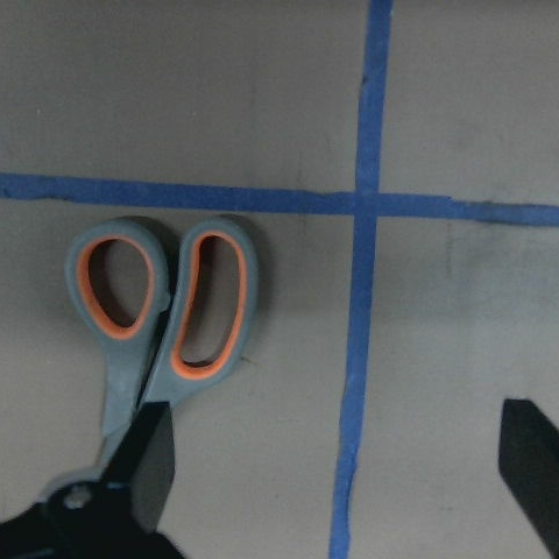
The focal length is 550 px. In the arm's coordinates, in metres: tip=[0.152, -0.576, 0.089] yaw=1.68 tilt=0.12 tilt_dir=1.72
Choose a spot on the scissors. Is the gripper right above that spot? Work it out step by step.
Scissors: pixel (149, 369)
Where the gripper would land: (305, 328)
Error right in the image ~ -0.068 m
Error up in the image ~ -0.014 m
Image right, in the arm's axes = (cos(yaw), sin(yaw)) = (cos(1.68), sin(1.68)) = (-0.109, 0.994)
Image up, in the arm's axes = (-sin(yaw), cos(yaw)) = (-0.994, -0.109)
Move = error right * image right + error up * image up = -0.068 * (-0.109, 0.994) + (-0.014) * (-0.994, -0.109) = (0.021, -0.066) m
Target = tip + move = (0.152, -0.576) + (0.021, -0.066) = (0.173, -0.642) m
Distance to move = sqrt(0.021**2 + (-0.066)**2) = 0.069 m
Lined up (within 0.02 m)? 0.069 >= 0.02, so no
